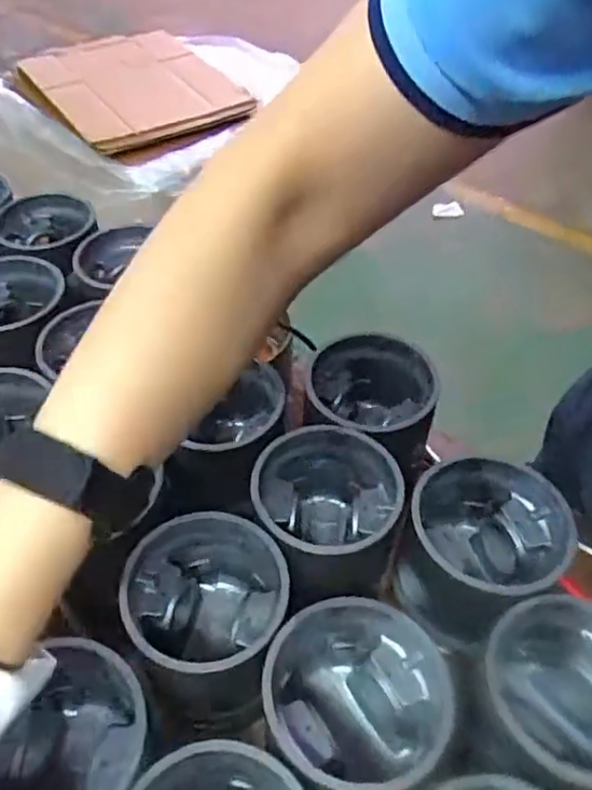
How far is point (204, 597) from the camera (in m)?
0.343
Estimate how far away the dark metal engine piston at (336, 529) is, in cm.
42.2
